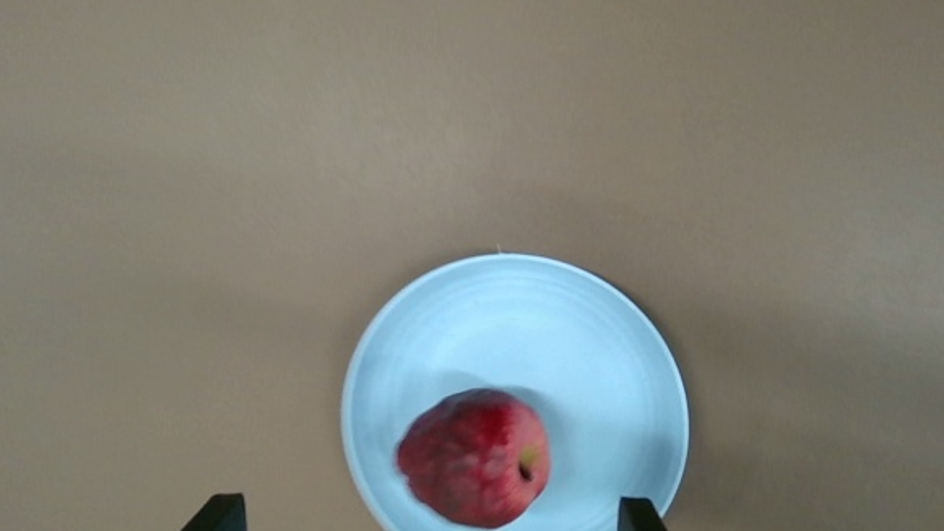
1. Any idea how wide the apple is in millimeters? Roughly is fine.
75mm
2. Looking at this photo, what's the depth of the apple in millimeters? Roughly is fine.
326mm
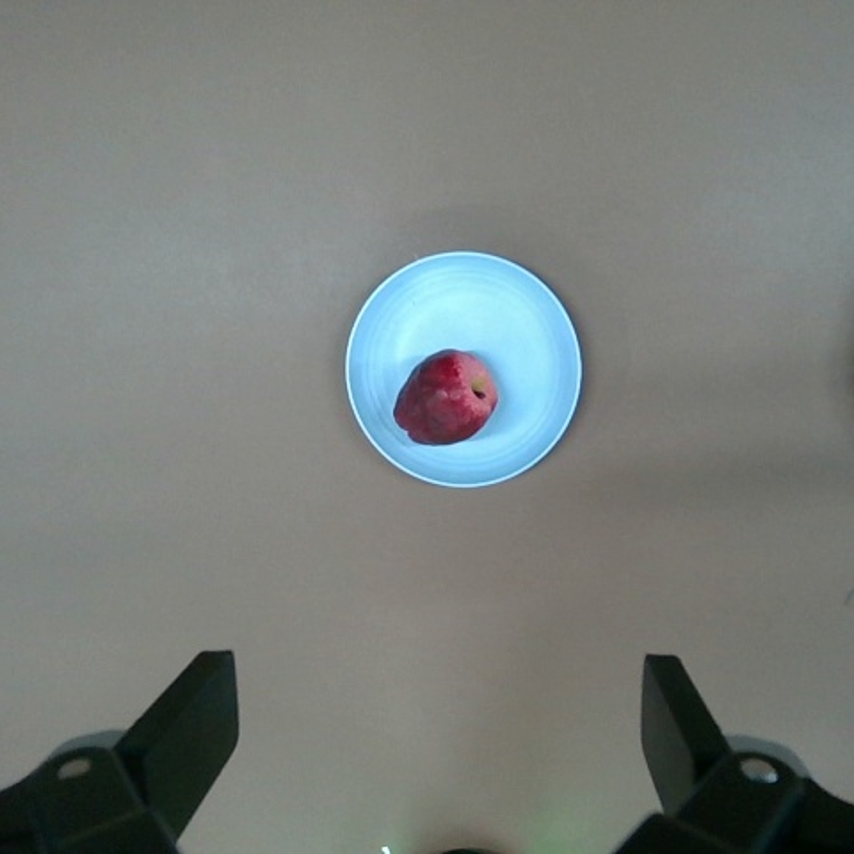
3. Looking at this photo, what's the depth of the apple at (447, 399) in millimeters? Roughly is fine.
544mm
